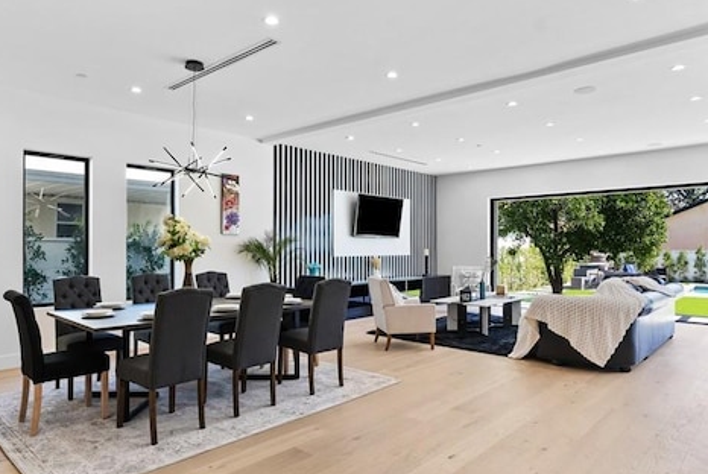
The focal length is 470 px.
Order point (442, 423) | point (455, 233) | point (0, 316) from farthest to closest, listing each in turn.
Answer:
point (455, 233) → point (0, 316) → point (442, 423)

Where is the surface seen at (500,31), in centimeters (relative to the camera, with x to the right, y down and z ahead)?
(116, -163, 381)

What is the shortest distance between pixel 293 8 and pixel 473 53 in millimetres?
1714

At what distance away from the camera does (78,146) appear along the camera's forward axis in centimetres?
550

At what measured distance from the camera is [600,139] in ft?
24.3

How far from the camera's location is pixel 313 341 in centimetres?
408

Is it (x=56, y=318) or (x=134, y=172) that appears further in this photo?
(x=134, y=172)

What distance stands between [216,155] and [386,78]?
317 cm

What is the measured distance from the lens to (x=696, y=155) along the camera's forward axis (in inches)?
312

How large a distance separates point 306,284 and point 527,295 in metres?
6.93

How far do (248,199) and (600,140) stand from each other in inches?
219

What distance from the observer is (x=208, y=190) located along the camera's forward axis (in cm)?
693

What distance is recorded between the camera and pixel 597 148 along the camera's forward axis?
809 cm

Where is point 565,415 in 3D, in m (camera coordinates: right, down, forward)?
(1.60, 1.35, 3.60)

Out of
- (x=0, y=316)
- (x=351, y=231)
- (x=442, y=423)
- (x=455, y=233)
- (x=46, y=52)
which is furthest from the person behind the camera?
(x=455, y=233)

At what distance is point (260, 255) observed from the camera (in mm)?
7215

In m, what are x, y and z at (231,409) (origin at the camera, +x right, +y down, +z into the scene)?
(-0.96, 1.35, 3.68)

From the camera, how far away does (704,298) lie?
35.3ft

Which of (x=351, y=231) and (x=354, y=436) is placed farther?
(x=351, y=231)

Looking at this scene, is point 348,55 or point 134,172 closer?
point 348,55

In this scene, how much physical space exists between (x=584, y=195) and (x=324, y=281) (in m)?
7.15

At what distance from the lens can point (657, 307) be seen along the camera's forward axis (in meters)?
5.72

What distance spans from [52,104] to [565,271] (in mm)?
12502
